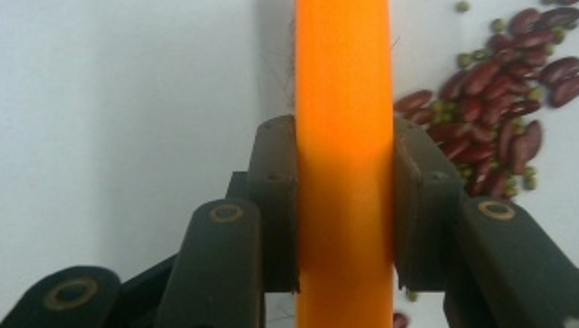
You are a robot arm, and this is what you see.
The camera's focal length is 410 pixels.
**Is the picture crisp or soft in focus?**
It is rather soft and grainy, with fine details looking slightly blurred.

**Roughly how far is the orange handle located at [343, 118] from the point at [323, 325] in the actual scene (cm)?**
4.1 centimeters

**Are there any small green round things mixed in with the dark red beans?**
Yes, small green round ones are scattered among the dark red beans.

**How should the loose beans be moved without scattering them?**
Scoop or sweep them up gently and slowly, since they are small and roll easily.

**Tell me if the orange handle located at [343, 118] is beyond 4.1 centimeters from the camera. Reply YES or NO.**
YES

